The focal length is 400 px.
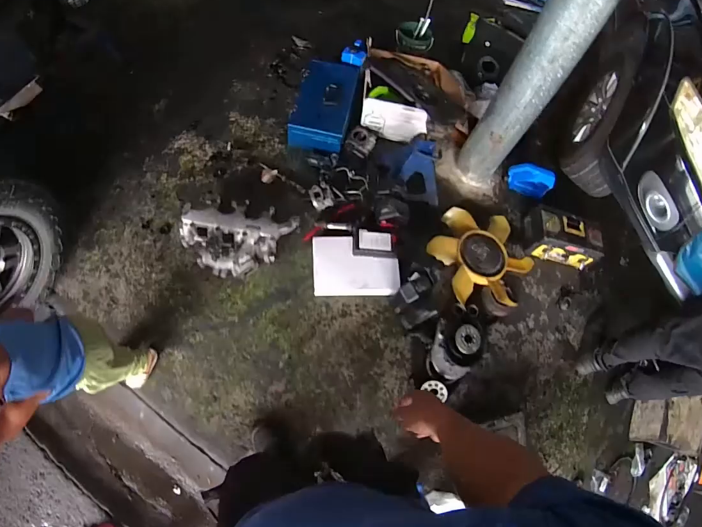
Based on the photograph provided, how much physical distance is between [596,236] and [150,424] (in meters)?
2.033

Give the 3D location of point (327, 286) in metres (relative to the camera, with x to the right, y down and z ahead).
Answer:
(-0.084, 0.081, 1.415)

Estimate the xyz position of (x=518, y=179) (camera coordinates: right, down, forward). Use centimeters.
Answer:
(78.1, -39.5, 167.4)

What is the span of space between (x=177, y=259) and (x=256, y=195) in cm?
39.0

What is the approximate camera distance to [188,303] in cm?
136.1

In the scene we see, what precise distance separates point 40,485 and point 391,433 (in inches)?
57.81

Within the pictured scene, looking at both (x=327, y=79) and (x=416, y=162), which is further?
(x=327, y=79)

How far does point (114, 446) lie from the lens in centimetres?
121.9

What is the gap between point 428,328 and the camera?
1.398 m

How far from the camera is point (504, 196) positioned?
1.746 m

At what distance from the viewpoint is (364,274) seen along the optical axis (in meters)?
1.440

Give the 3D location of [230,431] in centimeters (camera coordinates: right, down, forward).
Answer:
(-41.0, 59.3, 125.3)

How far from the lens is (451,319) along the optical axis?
139.1cm

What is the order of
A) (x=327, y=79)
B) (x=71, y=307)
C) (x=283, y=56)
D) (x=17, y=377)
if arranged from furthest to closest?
(x=283, y=56) → (x=327, y=79) → (x=71, y=307) → (x=17, y=377)

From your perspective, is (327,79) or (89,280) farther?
(327,79)

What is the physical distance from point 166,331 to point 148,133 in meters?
1.019

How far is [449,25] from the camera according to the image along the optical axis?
6.111ft

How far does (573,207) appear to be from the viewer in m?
1.568

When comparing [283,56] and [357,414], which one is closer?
[357,414]

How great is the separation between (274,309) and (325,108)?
87.4cm

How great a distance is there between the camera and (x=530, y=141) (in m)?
1.817

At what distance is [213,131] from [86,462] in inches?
61.37

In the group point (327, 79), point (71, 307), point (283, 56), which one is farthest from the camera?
point (283, 56)
